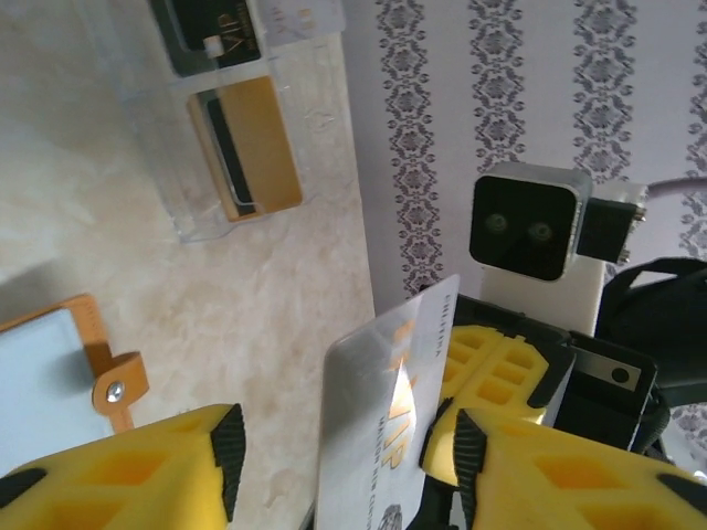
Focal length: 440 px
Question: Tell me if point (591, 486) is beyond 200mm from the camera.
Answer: No.

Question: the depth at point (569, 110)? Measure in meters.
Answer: 0.599m.

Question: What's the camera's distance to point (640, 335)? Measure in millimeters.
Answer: 221mm.

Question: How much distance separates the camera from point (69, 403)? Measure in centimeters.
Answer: 20.5cm.

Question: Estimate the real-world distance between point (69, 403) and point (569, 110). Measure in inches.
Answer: 25.9in.

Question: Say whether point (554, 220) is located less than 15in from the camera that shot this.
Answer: Yes.

